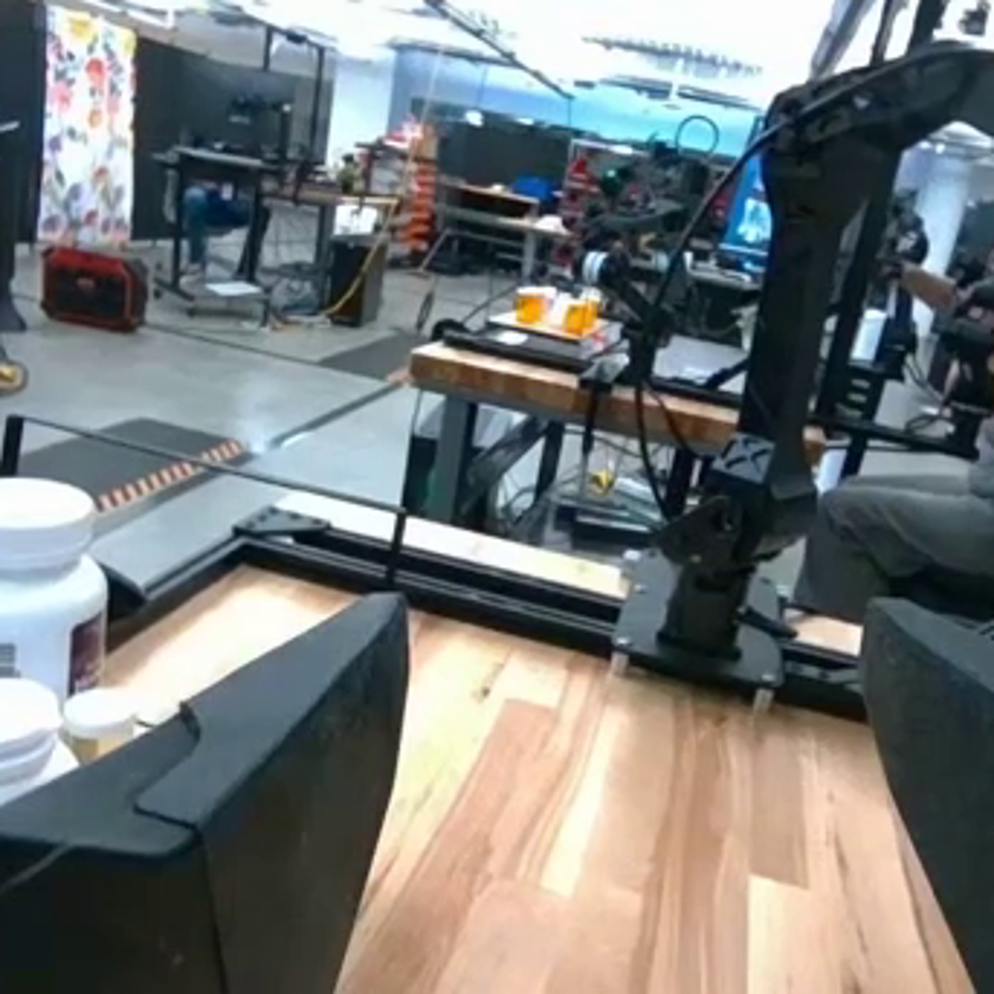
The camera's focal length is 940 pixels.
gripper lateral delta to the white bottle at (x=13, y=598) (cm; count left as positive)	21.6
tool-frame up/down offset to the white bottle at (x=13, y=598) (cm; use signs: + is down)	10.3
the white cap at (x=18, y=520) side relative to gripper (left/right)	left
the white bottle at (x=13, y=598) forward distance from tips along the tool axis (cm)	21.1
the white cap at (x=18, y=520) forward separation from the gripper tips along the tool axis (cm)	22.4
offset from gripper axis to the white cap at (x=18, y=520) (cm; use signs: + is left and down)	[21.6, 7.8]
